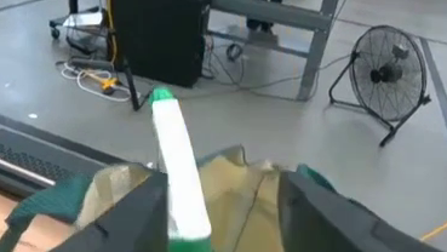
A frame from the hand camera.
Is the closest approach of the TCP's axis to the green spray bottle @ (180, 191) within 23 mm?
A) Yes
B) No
B) No
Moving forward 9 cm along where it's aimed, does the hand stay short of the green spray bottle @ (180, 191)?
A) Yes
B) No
B) No
